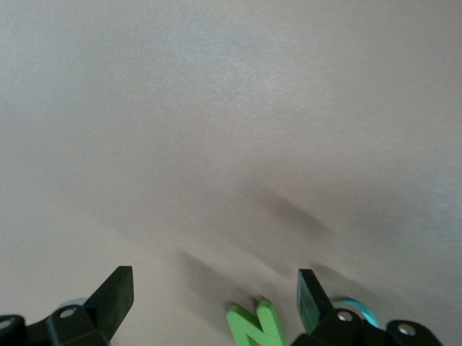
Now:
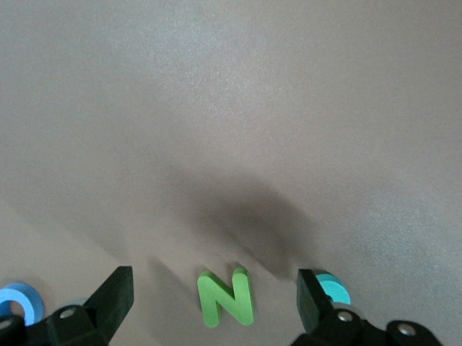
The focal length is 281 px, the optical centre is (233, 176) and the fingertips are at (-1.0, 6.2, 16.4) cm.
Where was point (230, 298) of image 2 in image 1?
[258, 331]
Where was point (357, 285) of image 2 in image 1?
[388, 311]
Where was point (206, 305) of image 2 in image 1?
[238, 339]
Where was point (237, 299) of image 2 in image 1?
[265, 331]
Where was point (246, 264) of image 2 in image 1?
[270, 296]
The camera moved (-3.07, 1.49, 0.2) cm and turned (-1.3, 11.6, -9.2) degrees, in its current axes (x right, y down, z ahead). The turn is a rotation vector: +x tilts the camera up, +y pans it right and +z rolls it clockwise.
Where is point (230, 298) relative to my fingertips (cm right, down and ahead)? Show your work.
Match in image 1: (258, 331)
Lens distortion: small
Without the rotation = (258, 331) rotated by (1.3, -11.6, 9.2) degrees = (177, 322)
Shift in x = 177 − 230 = -53 px
Pixels from centre = 177 − 233 = -56 px
Depth = (focal length × move right − pixels from centre × move ahead) ÷ shift = (281 × (-3.07) − (-56) × 0.2) ÷ (-53) = (-862.67 − (-11.2)) ÷ (-53) = -851.47 ÷ (-53) = 16.1 cm
Right of the camera = (x − centre x) × depth ÷ focal length = (230 − 233) × 16.1 ÷ 281 = -0.2 cm
Down from the camera = (y − centre y) × depth ÷ focal length = (298 − 176) × 16.1 ÷ 281 = 7.0 cm
Offset = (right, down, depth) − fingertips = (-0.2, 7.0, 16.1) − (-1.0, 6.2, 16.4) = (0.8, 0.8, -0.3) cm
Between the fingers? yes
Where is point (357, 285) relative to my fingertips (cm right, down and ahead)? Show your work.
Match in image 1: (388, 311)
Lens distortion: small
Without the rotation = (388, 311) rotated by (1.3, -11.6, 9.2) degrees = (299, 310)
Shift in x = 299 − 357 = -58 px
Pixels from centre = 299 − 233 = 66 px
Depth = (focal length × move right − pixels from centre × move ahead) ÷ shift = (281 × (-3.07) − 66 × 0.2) ÷ (-58) = (-862.67 − 13.2) ÷ (-58) = -875.87 ÷ (-58) = 15.1 cm
Right of the camera ≈ 6.8 cm
Down from the camera ≈ 6.0 cm
Offset = (right, down, depth) − fingertips = (6.8, 6.0, 15.1) − (-1.0, 6.2, 16.4) = (7.8, -0.2, -1.3) cm
Between the fingers? no
